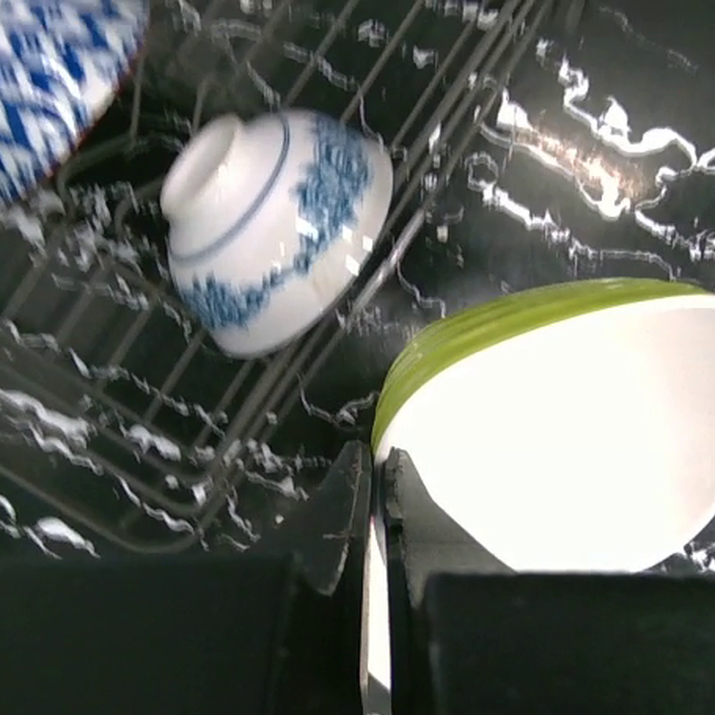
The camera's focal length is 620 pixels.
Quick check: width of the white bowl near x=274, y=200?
8.8 cm or so.
